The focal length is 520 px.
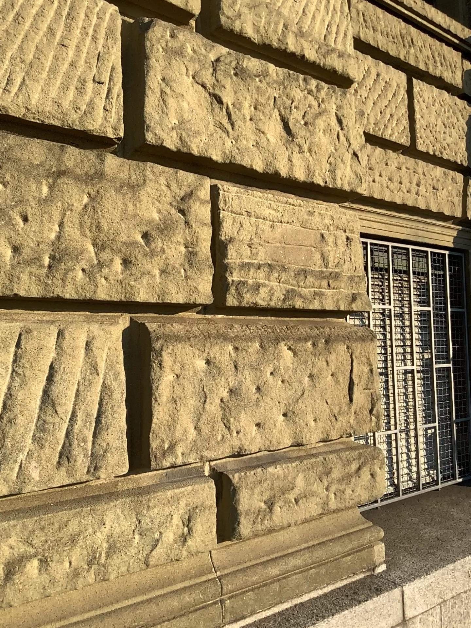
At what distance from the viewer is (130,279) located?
1.57 metres

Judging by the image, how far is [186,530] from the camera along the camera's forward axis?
1.60 m

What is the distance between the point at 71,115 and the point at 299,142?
907mm

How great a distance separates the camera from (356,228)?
2.34 meters

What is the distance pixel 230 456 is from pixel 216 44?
148 cm

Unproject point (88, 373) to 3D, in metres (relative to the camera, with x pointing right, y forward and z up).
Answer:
(-0.42, 1.49, -0.19)

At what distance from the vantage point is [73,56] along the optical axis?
156 centimetres

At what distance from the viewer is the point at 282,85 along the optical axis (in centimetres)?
203

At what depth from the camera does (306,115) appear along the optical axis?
210 cm

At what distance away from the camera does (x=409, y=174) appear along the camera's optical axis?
3105mm

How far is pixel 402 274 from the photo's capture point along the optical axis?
3.19 meters

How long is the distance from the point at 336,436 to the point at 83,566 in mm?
1056

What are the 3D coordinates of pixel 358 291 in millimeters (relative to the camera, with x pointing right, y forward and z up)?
(522, 2201, 64)

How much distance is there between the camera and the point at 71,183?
4.88 feet

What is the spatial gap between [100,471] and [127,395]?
255 mm

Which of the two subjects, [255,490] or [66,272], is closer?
[66,272]

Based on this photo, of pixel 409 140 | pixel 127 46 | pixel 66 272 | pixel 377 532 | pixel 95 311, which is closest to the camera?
pixel 66 272

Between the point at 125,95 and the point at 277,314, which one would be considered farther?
the point at 277,314

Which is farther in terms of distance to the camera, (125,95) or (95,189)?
(125,95)

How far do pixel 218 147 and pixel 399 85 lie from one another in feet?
5.81

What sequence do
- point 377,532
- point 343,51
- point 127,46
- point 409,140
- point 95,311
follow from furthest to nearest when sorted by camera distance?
1. point 409,140
2. point 343,51
3. point 377,532
4. point 127,46
5. point 95,311

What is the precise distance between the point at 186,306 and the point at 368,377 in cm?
89

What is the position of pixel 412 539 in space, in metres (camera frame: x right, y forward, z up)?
(0.81, 2.39, -1.07)
